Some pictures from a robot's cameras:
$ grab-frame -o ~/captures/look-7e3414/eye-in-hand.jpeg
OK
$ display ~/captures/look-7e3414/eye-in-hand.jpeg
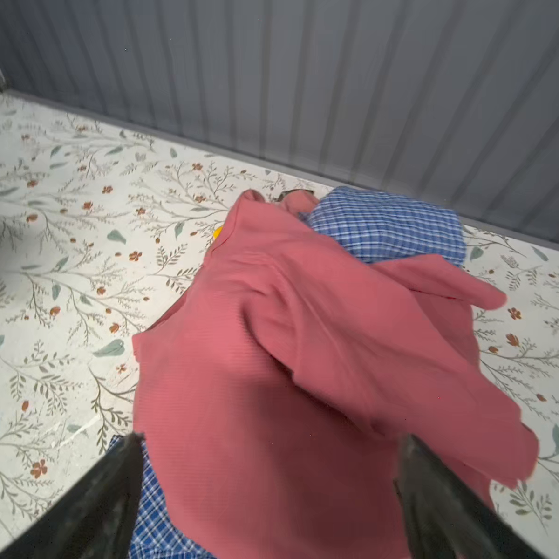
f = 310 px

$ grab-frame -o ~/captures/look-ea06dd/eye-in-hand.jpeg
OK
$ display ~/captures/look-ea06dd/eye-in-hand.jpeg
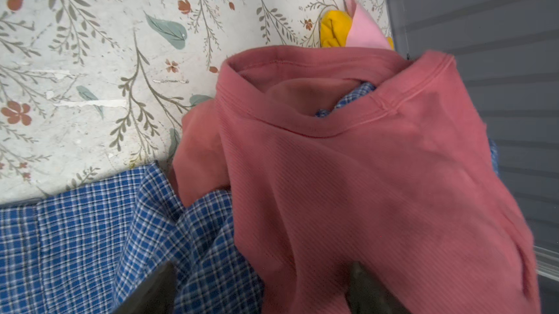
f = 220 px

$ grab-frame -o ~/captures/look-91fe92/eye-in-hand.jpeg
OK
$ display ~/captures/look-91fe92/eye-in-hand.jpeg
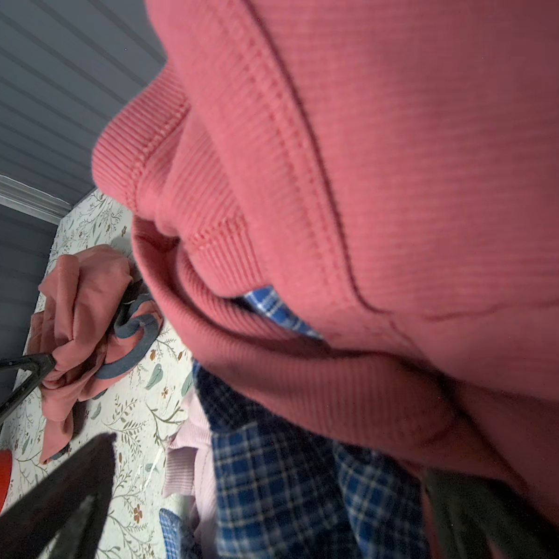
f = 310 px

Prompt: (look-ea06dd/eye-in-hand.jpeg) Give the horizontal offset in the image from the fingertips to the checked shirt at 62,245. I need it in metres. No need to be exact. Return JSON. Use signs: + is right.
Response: {"right_m": -0.14}

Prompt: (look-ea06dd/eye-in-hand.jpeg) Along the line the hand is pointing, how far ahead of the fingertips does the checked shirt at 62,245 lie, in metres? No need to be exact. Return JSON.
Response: {"value_m": 0.05}

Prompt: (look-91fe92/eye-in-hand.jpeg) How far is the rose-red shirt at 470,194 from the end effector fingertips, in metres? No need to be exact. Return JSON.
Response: {"value_m": 0.08}

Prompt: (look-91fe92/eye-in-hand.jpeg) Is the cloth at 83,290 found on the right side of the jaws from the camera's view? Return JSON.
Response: {"value": false}

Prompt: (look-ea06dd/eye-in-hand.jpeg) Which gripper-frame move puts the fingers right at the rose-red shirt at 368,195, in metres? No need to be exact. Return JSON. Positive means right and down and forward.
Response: {"right_m": 0.05, "down_m": -0.02, "forward_m": 0.02}

